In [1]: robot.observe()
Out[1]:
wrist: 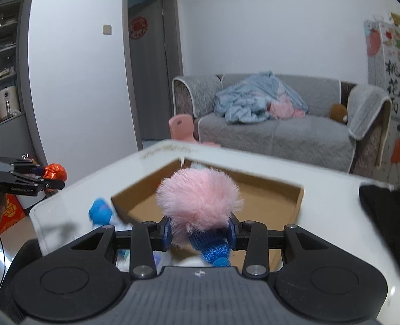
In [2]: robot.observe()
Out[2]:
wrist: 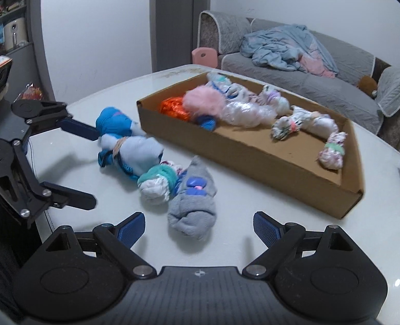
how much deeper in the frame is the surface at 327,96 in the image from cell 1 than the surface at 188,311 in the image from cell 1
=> 126.5 centimeters farther.
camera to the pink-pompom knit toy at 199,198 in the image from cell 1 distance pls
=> It's about 12.1 centimeters away.
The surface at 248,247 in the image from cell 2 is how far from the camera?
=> Maybe 16.1 centimeters.
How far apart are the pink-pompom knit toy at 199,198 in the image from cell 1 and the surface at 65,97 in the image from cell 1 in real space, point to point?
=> Roughly 139.4 centimeters.
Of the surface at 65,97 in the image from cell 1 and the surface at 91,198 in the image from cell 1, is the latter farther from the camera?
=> no
